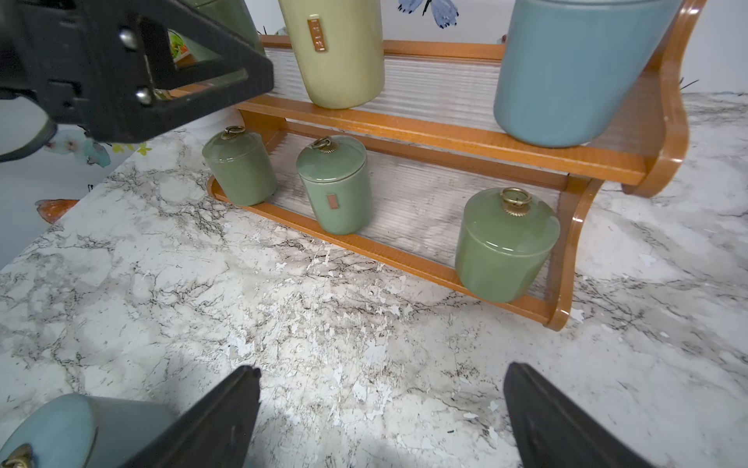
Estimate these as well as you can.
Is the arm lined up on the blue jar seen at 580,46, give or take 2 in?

nope

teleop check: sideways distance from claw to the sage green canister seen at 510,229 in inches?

right 4.0 in

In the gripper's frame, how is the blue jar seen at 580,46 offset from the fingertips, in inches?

right 3.8 in; up 4.2 in; forward 3.8 in

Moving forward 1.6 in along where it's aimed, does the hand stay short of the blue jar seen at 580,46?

yep

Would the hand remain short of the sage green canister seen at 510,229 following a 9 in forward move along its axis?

nope

